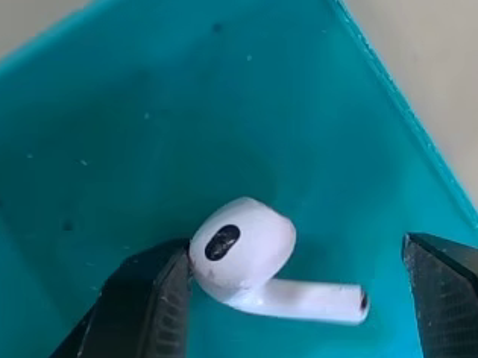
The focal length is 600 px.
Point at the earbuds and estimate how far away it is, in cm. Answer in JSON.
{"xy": [246, 255], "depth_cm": 9.4}
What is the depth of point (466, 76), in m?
0.114
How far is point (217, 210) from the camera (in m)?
0.099
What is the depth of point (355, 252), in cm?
11.1
